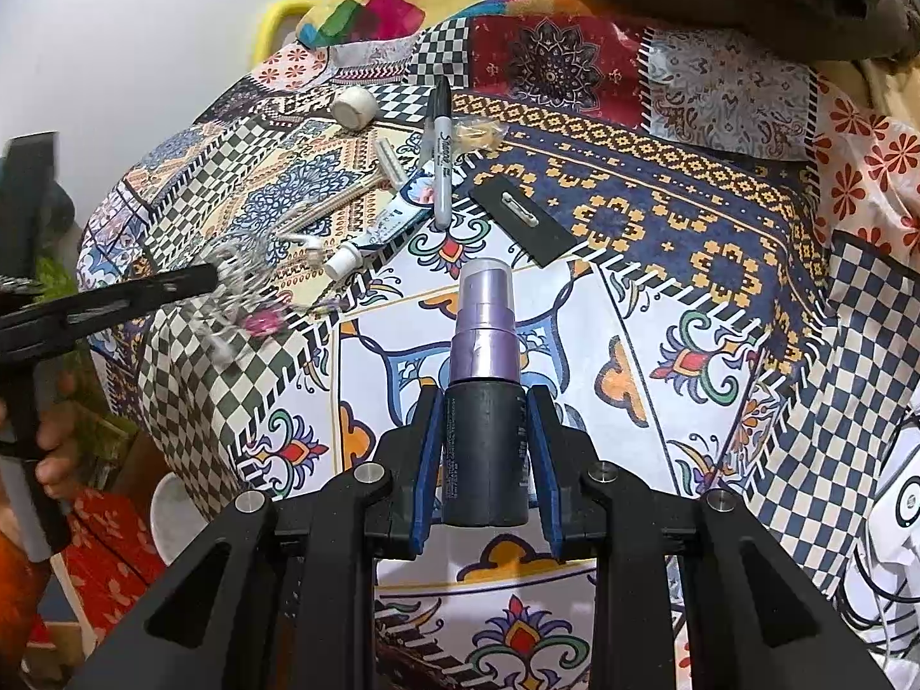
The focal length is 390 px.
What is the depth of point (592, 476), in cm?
7.4
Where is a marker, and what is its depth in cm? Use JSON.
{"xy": [442, 89], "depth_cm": 25.7}
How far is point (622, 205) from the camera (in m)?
0.21
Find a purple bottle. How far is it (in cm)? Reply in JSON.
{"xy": [484, 479], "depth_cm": 9.8}
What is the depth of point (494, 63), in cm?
37.1
